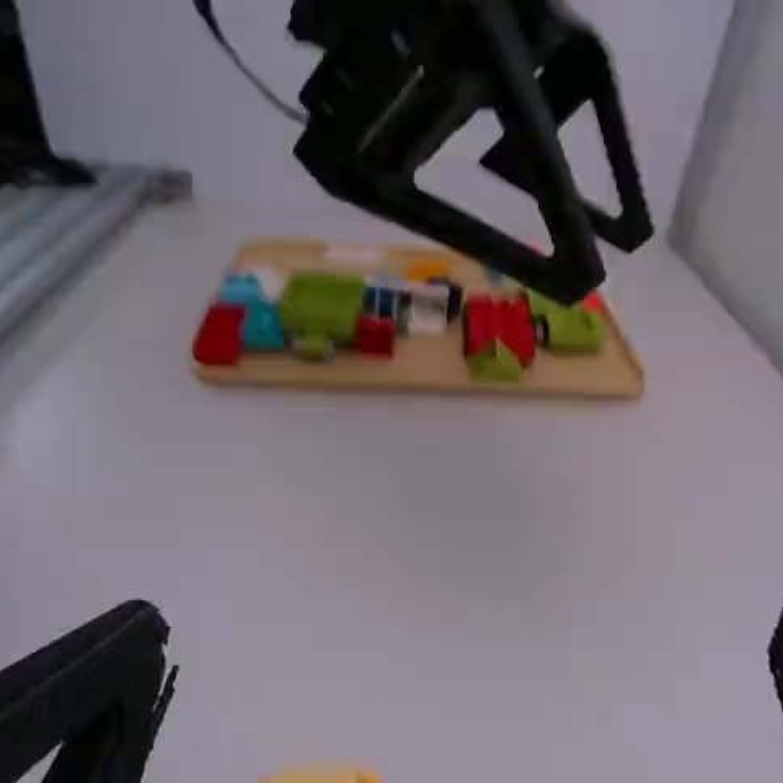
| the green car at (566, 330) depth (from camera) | 58.3 cm. |
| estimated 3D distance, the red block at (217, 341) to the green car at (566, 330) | 29.8 cm. |
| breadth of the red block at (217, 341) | 3.3 cm. |
